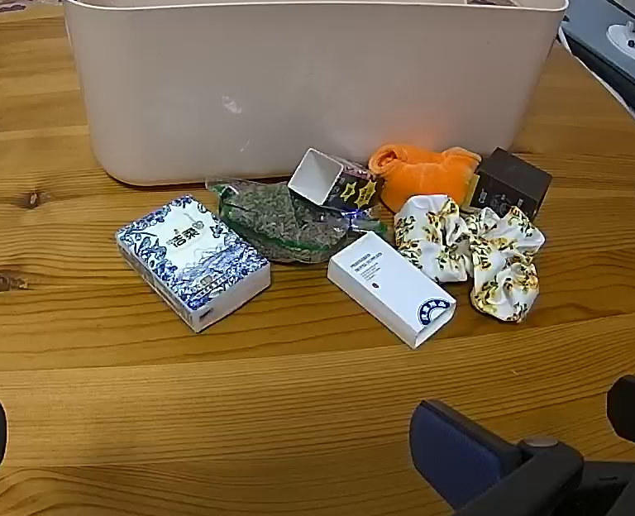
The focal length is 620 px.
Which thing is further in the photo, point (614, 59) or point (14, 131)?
point (614, 59)

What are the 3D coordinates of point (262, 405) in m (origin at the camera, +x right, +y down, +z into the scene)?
(-0.023, 0.064, 0.261)

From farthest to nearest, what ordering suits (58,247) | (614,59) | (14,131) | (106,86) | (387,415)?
1. (614,59)
2. (14,131)
3. (58,247)
4. (106,86)
5. (387,415)

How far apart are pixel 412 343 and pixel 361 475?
0.072 m

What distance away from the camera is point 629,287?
345mm

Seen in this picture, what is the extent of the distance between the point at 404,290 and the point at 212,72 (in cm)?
14.1

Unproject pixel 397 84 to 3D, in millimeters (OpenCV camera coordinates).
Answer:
(45, -93, 323)

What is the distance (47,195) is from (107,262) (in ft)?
0.228

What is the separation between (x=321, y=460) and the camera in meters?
0.246

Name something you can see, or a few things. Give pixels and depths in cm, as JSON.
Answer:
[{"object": "white box", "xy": [392, 289], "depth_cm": 29.9}, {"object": "blue-and-white box", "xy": [193, 262], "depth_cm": 28.3}, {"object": "beige plastic bin", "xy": [293, 64], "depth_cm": 29.6}, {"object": "orange cloth", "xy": [425, 171], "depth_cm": 34.3}, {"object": "green packet", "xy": [284, 225], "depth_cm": 30.3}, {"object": "floral scrunchie", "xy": [483, 246], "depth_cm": 31.0}]

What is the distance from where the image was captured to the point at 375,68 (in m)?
0.311

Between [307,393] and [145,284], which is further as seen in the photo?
[145,284]

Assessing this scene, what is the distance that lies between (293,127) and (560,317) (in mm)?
179

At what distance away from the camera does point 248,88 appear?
302 mm

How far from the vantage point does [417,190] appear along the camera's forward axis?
0.342 m

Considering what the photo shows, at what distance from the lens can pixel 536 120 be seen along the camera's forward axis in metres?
0.465

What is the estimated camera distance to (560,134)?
45.7cm

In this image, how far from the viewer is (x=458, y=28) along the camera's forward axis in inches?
12.04
